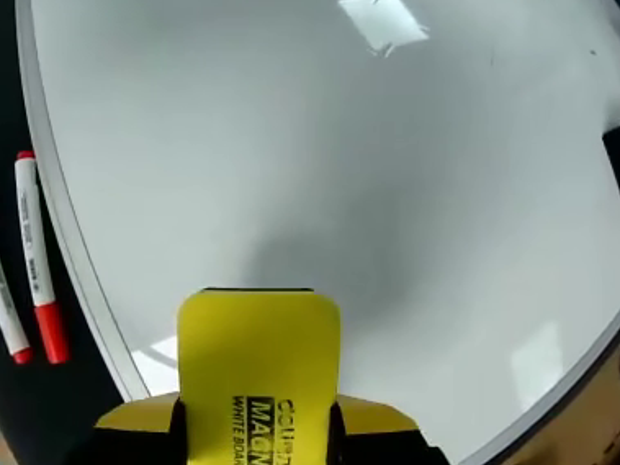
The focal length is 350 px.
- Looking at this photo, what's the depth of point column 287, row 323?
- Approximately 3.8 in.
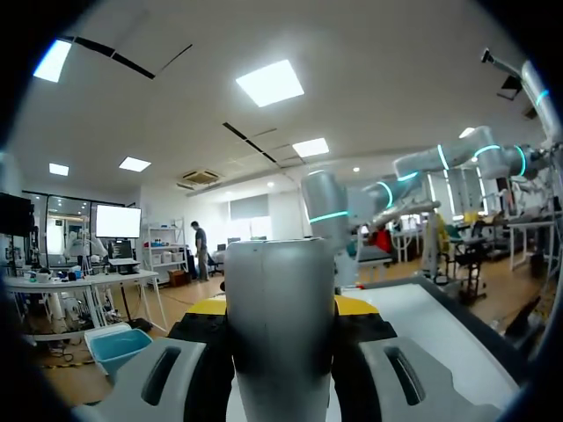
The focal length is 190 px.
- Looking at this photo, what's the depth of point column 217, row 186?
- Approximately 189.3 in.
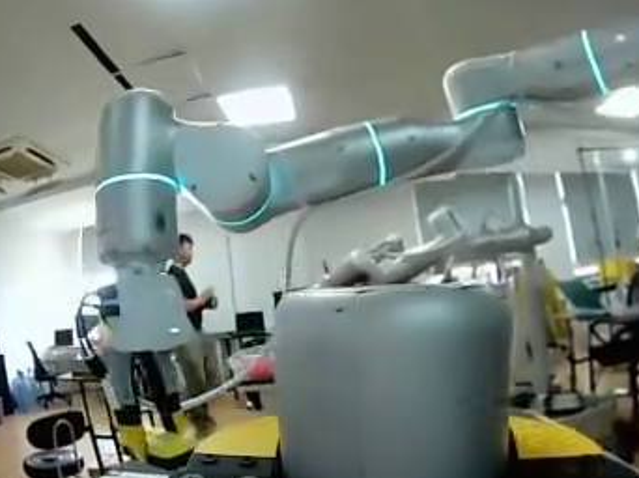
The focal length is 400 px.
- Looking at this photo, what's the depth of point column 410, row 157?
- Approximately 19.8 in.
